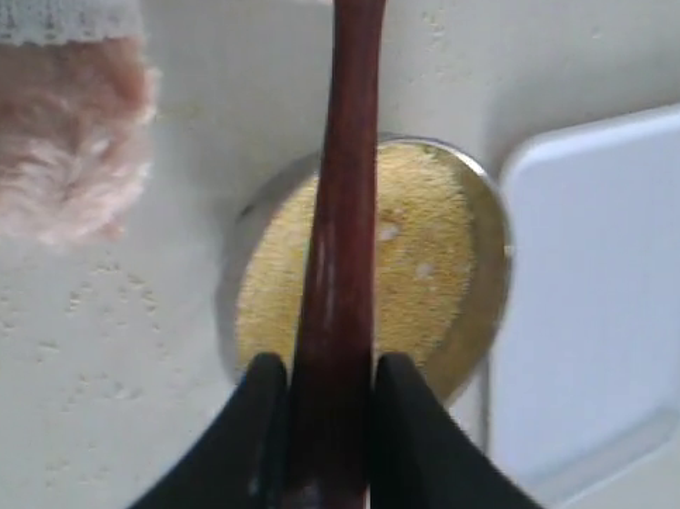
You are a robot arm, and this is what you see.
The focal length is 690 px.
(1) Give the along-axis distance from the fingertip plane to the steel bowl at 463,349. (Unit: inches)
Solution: 7.3
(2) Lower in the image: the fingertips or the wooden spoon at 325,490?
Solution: the wooden spoon at 325,490
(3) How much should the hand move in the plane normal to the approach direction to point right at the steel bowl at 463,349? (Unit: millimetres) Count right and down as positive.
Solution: +64, +100
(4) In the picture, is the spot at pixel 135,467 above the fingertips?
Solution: no
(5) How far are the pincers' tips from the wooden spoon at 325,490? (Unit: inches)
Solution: 0.7
